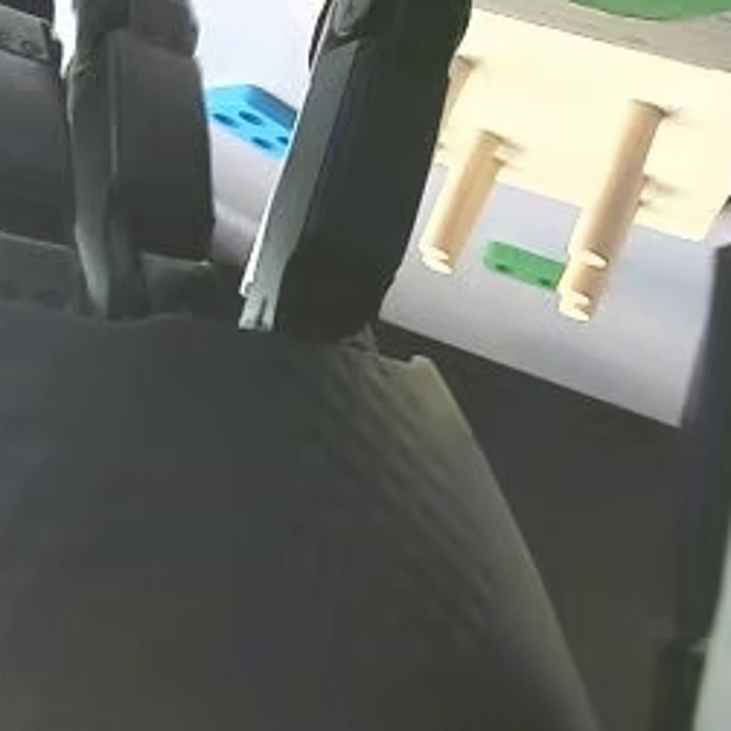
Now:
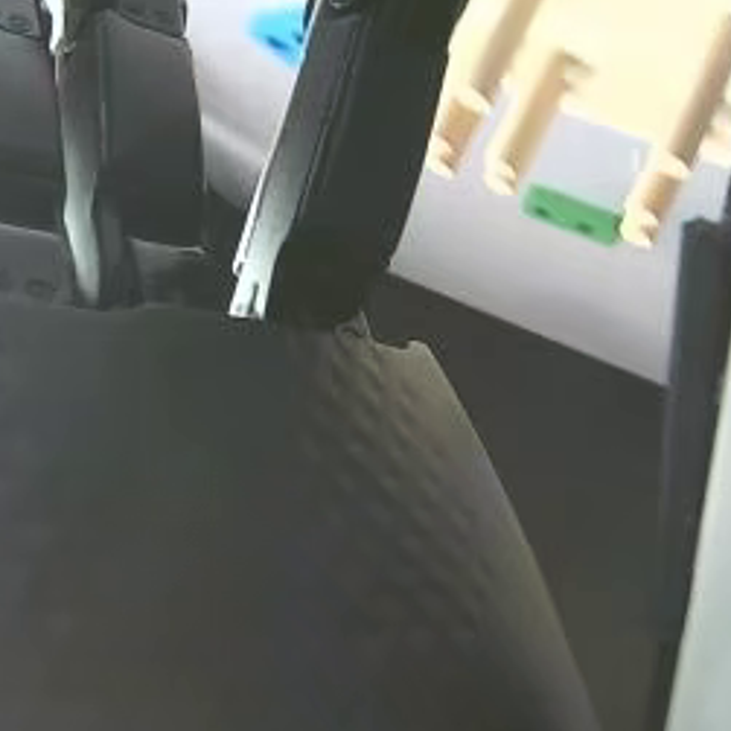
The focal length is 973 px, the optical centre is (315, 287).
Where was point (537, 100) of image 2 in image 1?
[470, 175]
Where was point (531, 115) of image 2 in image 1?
[465, 188]
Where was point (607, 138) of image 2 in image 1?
[546, 204]
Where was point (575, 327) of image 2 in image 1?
[558, 366]
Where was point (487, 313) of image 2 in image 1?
[473, 352]
